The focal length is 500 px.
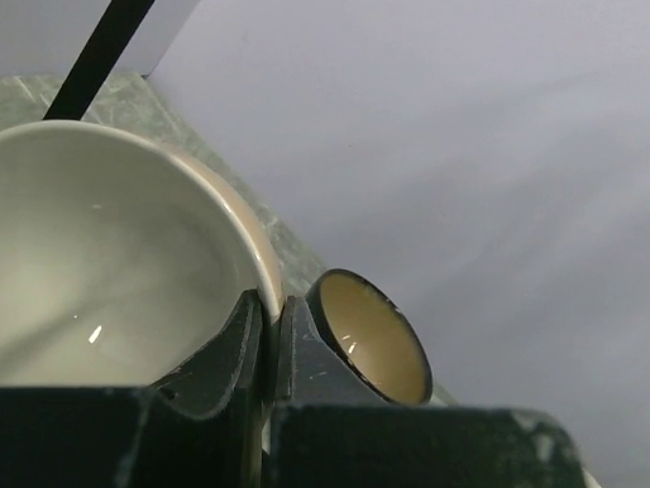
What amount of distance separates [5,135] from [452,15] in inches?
17.09

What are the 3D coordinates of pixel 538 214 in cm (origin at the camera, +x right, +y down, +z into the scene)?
(21.2, -3.0, 50.4)

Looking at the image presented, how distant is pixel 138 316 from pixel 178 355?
20mm

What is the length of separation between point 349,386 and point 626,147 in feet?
1.592

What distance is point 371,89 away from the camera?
1.644 feet

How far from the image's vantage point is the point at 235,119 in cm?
54.4

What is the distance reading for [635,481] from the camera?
0.582 m

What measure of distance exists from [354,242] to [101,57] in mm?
409

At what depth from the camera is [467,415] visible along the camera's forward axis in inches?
1.32

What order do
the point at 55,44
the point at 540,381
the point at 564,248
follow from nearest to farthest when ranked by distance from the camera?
the point at 55,44 < the point at 564,248 < the point at 540,381

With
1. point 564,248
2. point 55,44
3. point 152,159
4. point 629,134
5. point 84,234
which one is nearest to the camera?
point 152,159

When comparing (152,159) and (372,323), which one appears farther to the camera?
(372,323)

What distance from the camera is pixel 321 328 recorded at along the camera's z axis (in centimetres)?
33.7

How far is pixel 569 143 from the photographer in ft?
1.562

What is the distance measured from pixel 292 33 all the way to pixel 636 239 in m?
0.395

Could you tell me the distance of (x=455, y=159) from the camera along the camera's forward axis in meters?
0.505

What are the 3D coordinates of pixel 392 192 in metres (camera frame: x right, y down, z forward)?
(0.071, -0.054, 0.529)

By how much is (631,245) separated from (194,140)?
0.451 metres

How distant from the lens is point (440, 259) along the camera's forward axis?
0.541 metres

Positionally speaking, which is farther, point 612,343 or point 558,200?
point 612,343

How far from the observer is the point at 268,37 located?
0.509 m

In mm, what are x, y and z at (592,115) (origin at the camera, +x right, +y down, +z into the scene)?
(245, -118, 464)

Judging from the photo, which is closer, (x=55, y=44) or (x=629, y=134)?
(x=55, y=44)
